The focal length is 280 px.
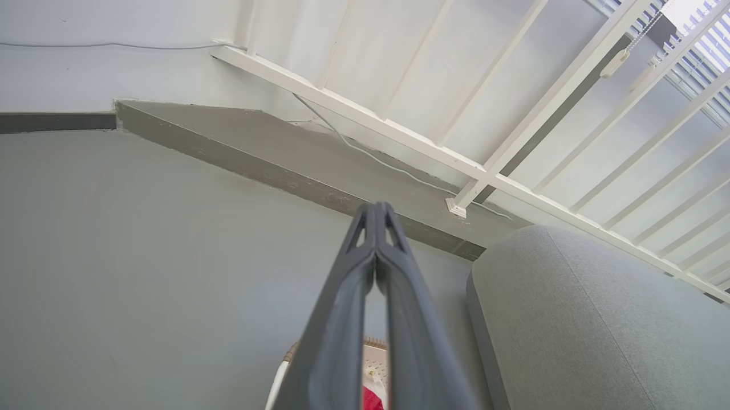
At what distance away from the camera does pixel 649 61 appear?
0.723 metres

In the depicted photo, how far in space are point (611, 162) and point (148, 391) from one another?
133.4 centimetres

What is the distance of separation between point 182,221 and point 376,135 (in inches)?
26.38

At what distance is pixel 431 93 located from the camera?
3.155ft

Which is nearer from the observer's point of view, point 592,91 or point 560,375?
point 560,375

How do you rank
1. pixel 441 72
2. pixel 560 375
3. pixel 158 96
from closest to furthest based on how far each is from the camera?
pixel 560 375, pixel 158 96, pixel 441 72

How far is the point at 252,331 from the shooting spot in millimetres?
488

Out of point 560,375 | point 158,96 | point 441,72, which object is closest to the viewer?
point 560,375

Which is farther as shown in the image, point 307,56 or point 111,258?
point 307,56

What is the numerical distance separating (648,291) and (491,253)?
11.54 inches

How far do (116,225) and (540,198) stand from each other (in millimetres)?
1145

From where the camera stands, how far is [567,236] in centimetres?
58.3

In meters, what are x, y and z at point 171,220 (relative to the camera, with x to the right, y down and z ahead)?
(-0.392, 0.051, 0.563)

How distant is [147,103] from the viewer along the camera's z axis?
2.171ft

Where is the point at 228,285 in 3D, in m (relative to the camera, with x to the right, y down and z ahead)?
(-0.256, 0.171, 0.525)

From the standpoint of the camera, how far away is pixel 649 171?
902mm

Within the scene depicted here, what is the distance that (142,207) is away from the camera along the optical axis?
0.553 m

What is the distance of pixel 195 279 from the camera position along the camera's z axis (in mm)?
504

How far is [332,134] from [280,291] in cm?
58.6

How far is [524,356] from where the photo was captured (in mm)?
488

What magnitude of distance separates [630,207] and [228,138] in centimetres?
134.4

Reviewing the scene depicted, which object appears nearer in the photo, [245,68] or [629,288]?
[629,288]

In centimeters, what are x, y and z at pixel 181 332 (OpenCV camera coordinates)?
(-29.2, 22.2, 43.6)
